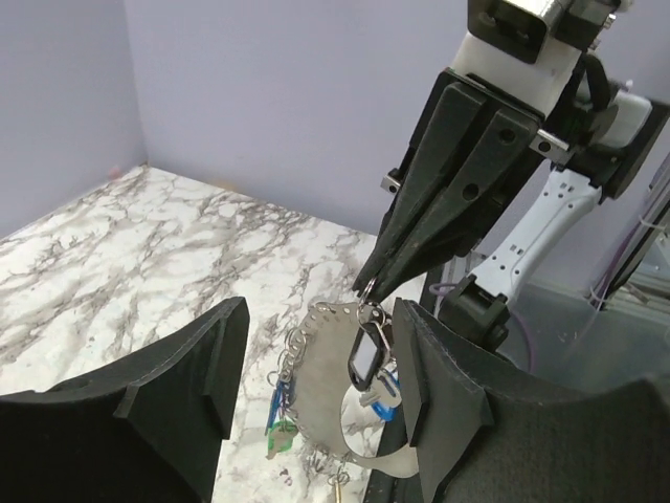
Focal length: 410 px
Find the distance between point column 553, row 172 and the camera.
Estimated at 54 cm.
How far is point column 201, row 323 to the little black tag at column 363, row 356?
Approximately 13 cm.
Which is at a greater distance from the camera, the little black tag at column 363, row 356 or point column 210, row 108?
My answer is point column 210, row 108.
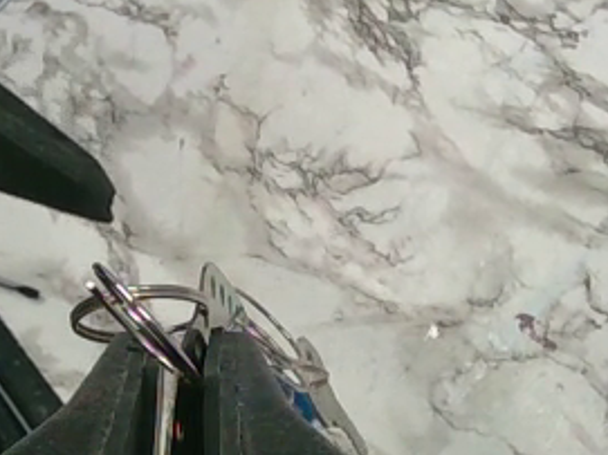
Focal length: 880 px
Find the distance between point column 541, row 79 and the camera.
Estimated at 50 cm.
How far is point column 378, row 126 to point column 463, row 409?
Approximately 18 cm.
Which is at a greater distance from the camera, point column 176, row 386 or point column 12, row 97?
My answer is point column 12, row 97.
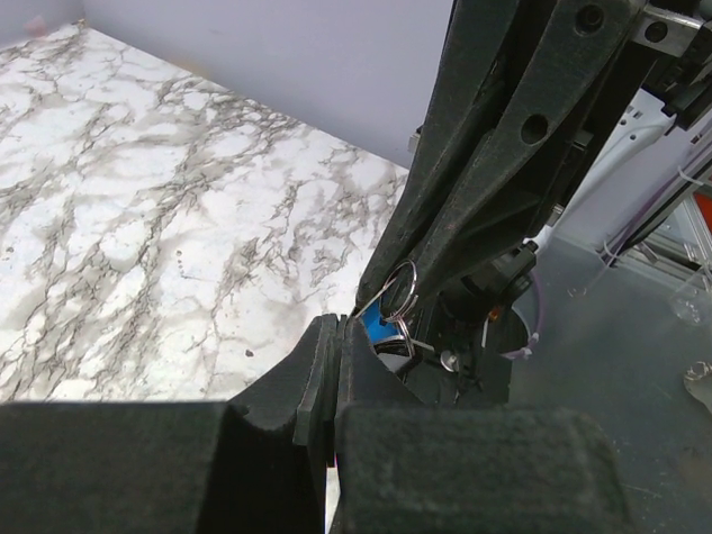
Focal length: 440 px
Find the distance between point column 178, row 355 and the camera.
Estimated at 44 cm.
How far is point column 20, row 54 to point column 305, row 271?
Approximately 57 cm.
Which is at a greater distance from the camera, point column 224, row 268 or point column 100, row 93?
My answer is point column 100, row 93.
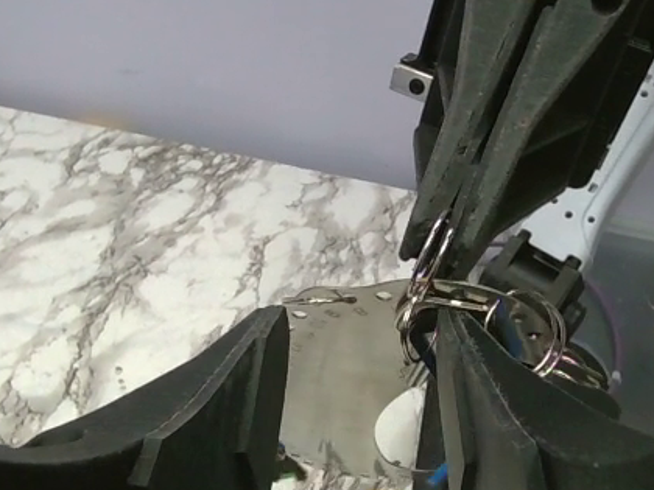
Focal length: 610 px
Find the distance between point column 226, row 249 and the camera.
Estimated at 69 cm.
How far is point column 604, row 55 to point column 226, row 249?
Approximately 56 cm.
Which is at a greater distance from the camera, point column 525, row 131 or point column 109, row 143?
My answer is point column 109, row 143.
